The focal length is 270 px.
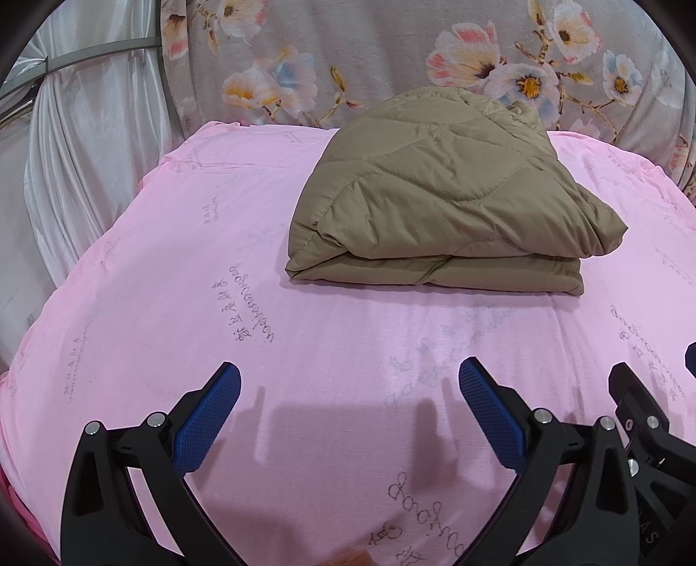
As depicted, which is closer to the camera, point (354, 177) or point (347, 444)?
point (347, 444)

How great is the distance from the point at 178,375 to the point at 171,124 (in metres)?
0.695

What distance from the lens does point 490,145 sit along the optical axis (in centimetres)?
16.6

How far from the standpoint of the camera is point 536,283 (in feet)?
0.517

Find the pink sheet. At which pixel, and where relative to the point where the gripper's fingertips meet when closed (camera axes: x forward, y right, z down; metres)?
(183, 279), offset (0.102, -0.166, -0.038)

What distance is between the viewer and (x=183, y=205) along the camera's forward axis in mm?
381

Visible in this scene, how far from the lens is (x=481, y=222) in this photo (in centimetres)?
13.9

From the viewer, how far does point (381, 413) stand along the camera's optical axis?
0.125m

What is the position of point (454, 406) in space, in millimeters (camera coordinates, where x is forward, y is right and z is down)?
(121, 56, 64)

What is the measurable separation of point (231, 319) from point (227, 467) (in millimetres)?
110

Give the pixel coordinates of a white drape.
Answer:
[87, 144]

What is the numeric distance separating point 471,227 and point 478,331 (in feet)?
0.213

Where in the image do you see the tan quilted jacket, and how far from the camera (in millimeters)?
(444, 209), 147 millimeters

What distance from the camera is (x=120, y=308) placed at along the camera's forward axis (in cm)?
21.3

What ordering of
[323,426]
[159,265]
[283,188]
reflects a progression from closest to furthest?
1. [323,426]
2. [159,265]
3. [283,188]

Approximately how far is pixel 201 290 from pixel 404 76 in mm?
595

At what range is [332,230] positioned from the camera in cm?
17.2

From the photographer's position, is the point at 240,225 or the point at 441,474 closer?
the point at 441,474

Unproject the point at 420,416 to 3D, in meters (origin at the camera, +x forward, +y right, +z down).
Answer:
(0.121, 0.037, 0.068)

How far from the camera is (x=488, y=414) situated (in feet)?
0.257
